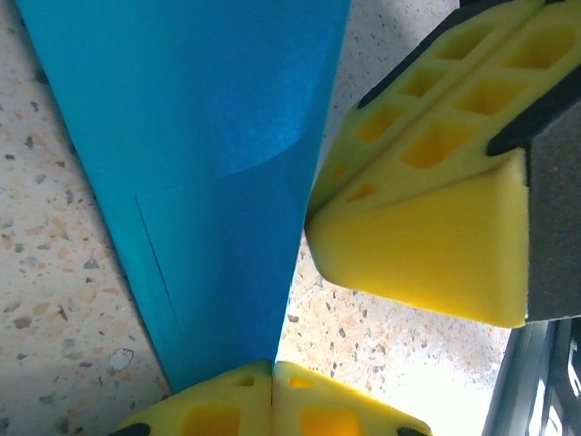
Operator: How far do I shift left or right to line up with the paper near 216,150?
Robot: 1.5 cm left.
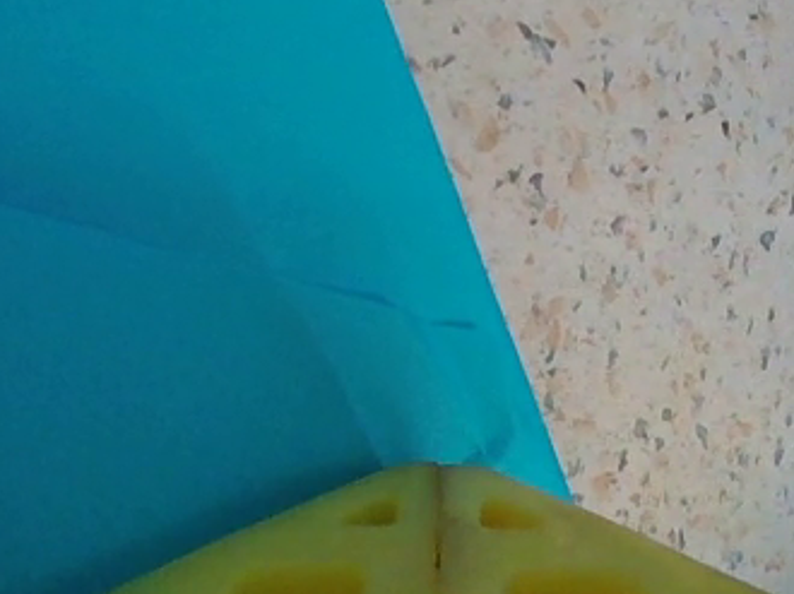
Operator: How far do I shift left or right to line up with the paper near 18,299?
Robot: 3.2 cm left.
